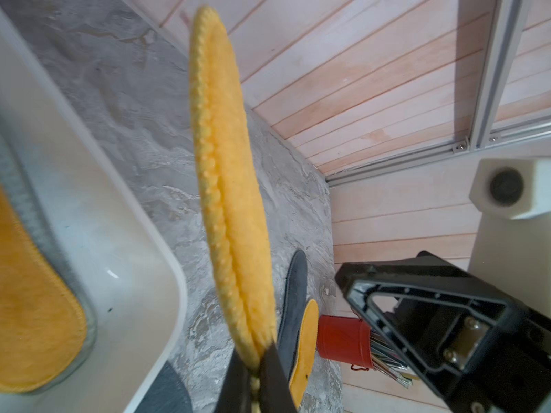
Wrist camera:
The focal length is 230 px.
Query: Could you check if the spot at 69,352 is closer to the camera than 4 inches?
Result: No
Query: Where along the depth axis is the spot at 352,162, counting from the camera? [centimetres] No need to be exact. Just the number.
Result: 72
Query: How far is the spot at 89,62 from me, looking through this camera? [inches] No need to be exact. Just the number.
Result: 9
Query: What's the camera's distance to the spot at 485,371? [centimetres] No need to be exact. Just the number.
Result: 12
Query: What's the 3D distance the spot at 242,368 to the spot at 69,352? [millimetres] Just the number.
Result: 175
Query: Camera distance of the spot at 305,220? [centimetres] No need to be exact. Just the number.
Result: 57
